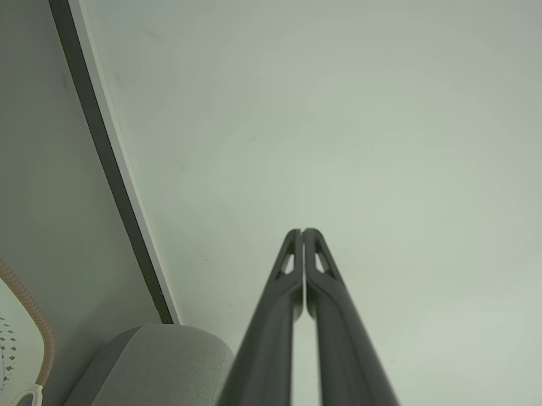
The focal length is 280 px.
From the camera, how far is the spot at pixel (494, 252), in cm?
Around 68.8 cm.
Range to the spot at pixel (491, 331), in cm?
Around 82.4 cm.
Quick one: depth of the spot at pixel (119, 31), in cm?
Around 57.0 cm.
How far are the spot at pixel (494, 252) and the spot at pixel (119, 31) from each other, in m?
Around 1.030 m.
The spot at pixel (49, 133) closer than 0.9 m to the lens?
Yes.
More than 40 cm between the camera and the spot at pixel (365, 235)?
Yes.
